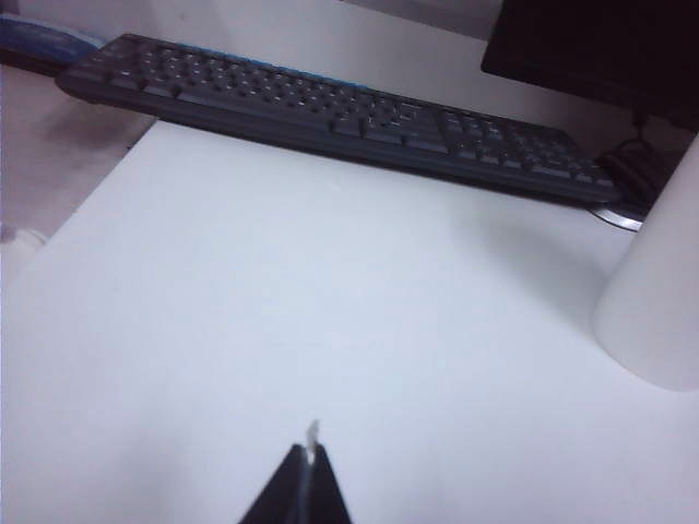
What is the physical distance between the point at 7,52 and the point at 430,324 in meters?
0.519

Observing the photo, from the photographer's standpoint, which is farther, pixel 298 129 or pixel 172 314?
pixel 298 129

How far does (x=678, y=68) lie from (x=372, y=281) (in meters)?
0.314

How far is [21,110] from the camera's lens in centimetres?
44.5

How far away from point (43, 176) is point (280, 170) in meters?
0.181

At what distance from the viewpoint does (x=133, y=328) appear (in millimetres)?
216

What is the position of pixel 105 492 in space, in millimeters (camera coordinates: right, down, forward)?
(-82, 74, 161)

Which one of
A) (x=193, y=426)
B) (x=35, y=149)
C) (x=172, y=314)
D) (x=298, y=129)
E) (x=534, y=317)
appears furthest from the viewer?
(x=35, y=149)

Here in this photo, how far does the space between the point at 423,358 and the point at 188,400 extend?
110 mm

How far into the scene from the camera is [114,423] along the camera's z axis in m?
0.180

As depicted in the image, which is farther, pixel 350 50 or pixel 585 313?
pixel 350 50

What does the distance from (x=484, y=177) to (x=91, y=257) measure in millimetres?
288

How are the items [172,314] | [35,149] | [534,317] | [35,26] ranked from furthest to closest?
[35,26] → [35,149] → [534,317] → [172,314]

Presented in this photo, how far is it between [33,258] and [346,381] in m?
0.158

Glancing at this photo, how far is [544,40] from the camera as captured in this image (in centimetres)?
38.6

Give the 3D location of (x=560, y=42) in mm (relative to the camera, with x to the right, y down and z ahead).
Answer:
(156, -171, 386)

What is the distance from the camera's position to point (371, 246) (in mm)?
311

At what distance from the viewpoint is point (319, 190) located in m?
0.351

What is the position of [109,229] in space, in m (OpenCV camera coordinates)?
(-0.132, -0.018, 0.264)

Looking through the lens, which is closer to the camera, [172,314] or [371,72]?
[172,314]

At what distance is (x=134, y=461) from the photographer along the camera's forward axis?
171 mm

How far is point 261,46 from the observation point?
564 mm

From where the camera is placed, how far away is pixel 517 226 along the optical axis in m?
0.377
